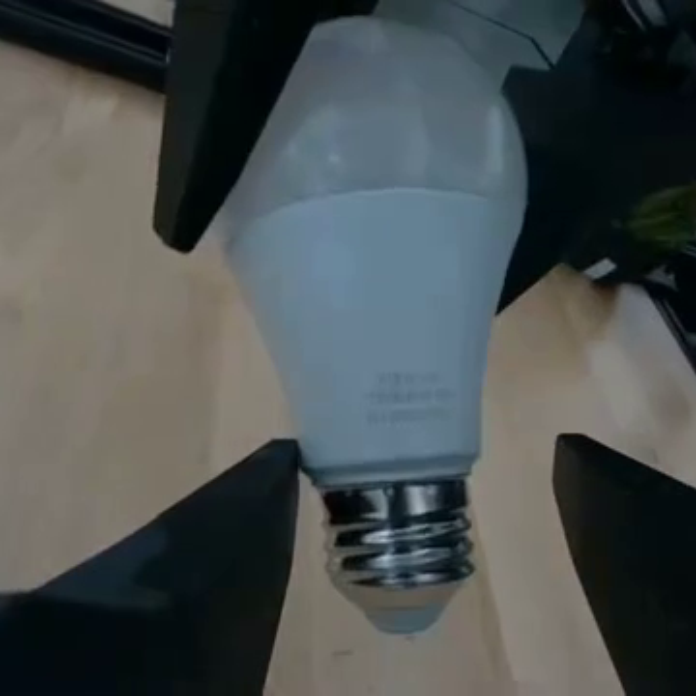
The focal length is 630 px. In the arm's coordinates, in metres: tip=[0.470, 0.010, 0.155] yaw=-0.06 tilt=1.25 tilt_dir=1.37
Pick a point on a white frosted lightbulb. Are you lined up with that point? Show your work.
White frosted lightbulb: pixel (374, 290)
Going straight down, the gripper lands at: (425, 462)
Offset right in the image ≈ -0.021 m
Offset up in the image ≈ 0.009 m
Image right, in the arm's axes = (cos(yaw), sin(yaw)) = (cos(-0.06), sin(-0.06)) = (0.998, -0.060)
Image up, in the arm's axes = (-sin(yaw), cos(yaw)) = (0.060, 0.998)
Move = offset right * image right + offset up * image up = -0.021 * (0.998, -0.060) + 0.009 * (0.060, 0.998) = (-0.020, 0.010) m
Goal = tip + move = (0.470, 0.010) + (-0.020, 0.010) = (0.450, 0.020) m
Distance to move = sqrt((-0.020)^2 + 0.010^2) = 0.022 m
Lined up (within 0.02 m)? 0.022 >= 0.02, so no
